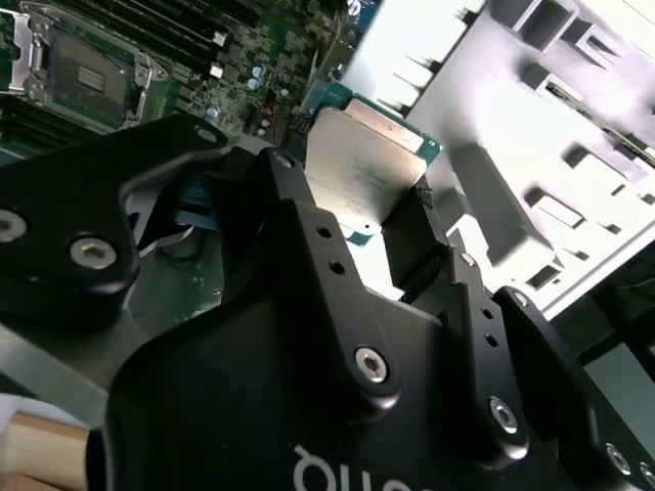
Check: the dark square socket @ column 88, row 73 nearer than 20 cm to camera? No.
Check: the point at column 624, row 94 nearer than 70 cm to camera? Yes.
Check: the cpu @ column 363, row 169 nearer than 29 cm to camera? Yes.
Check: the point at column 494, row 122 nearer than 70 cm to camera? Yes.
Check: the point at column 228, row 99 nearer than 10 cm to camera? No.
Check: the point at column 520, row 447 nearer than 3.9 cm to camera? No.
